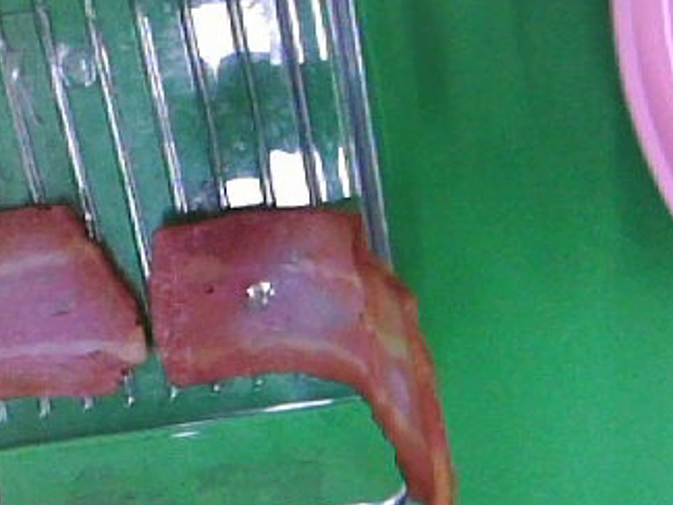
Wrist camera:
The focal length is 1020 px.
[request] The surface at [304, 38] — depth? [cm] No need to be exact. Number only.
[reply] 24
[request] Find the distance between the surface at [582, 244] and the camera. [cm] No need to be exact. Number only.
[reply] 25
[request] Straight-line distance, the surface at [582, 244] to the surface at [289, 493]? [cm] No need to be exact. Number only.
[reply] 9
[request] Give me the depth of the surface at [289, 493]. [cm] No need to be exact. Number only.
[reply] 23
